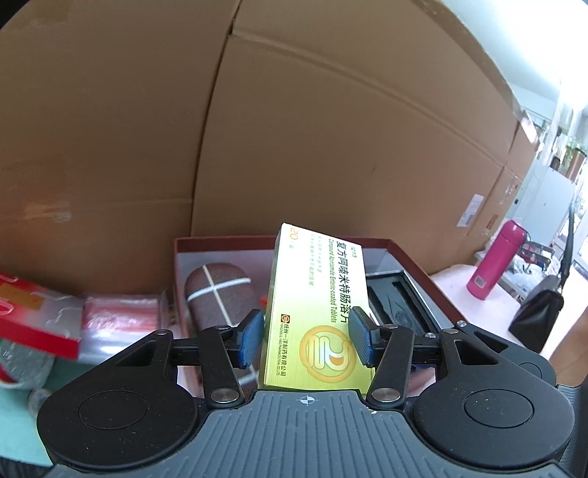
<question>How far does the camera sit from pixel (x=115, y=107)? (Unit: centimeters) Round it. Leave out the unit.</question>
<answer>16</answer>
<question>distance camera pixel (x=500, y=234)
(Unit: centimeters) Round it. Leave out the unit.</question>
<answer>50</answer>
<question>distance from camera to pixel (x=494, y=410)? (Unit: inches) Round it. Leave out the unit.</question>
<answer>2</answer>
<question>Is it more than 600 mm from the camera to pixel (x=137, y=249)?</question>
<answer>Nope.</answer>
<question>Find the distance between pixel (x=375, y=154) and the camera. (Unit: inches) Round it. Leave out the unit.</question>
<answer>13</answer>
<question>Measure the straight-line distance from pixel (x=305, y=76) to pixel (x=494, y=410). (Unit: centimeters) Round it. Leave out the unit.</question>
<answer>27</answer>
